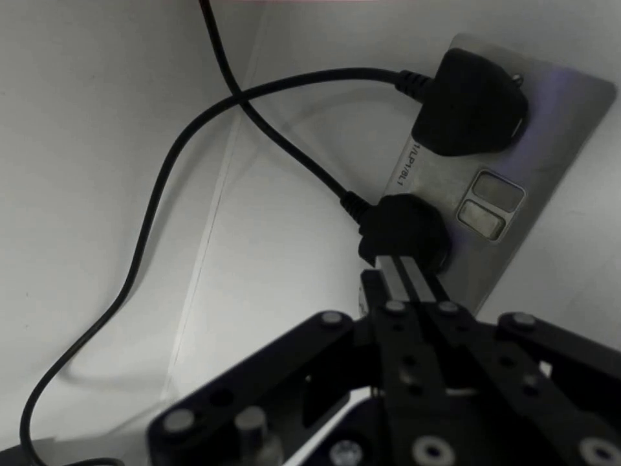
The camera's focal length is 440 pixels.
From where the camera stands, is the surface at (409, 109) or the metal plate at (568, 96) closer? The metal plate at (568, 96).
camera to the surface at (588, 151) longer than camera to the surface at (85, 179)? No.
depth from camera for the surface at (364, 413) 89 millimeters.
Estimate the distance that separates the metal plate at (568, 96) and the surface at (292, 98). 187 millimeters.
